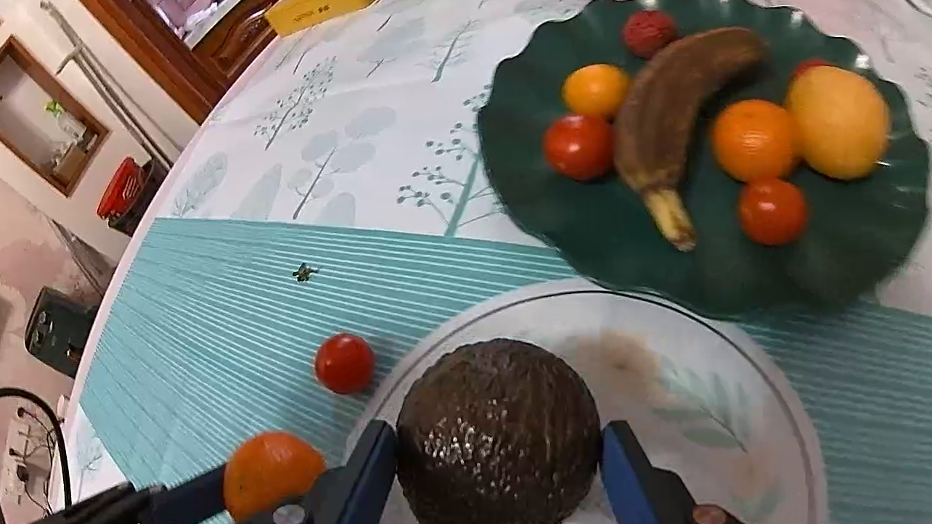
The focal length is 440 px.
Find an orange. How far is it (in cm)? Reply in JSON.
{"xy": [271, 467], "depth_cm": 13.1}
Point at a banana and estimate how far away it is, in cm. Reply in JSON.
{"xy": [655, 123], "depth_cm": 16.7}
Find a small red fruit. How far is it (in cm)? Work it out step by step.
Location: (344, 362)
Edge pixels: (344, 332), (344, 393)
Span in the image = 393 - 332 = 61 px
Actual span: about 2.7 cm
Depth = focal length * actual span / span in the image = 440 * 2.7 / 61 = 19.5 cm
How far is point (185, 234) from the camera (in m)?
0.334
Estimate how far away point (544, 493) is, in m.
0.105
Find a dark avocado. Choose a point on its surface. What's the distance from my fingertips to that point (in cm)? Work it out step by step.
Where the fingertips would meet: pixel (501, 434), depth: about 12.9 cm
Dark avocado: pixel (497, 427), depth: about 10.7 cm
Forward = object depth - fingertip depth = 10.7 - 12.9 = -2.2 cm
Right of the fingertips: about -0.1 cm
Down from the fingertips: about -0.8 cm
Total distance = sqrt(forward^2 + right^2 + down^2) = sqrt((-2.2)^2 + (-0.1)^2 + (-0.8)^2) = 2.3 cm
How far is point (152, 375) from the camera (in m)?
0.269
